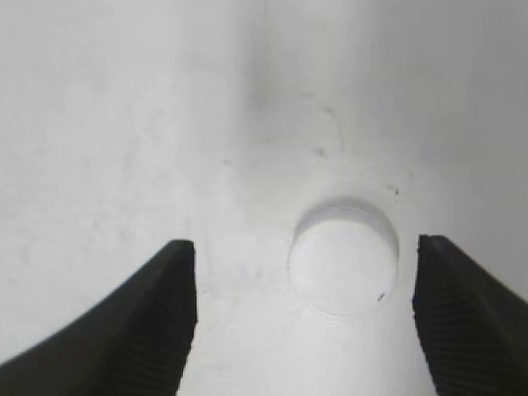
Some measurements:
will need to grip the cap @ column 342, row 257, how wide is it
4.0 centimetres

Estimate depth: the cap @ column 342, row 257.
17.9 centimetres

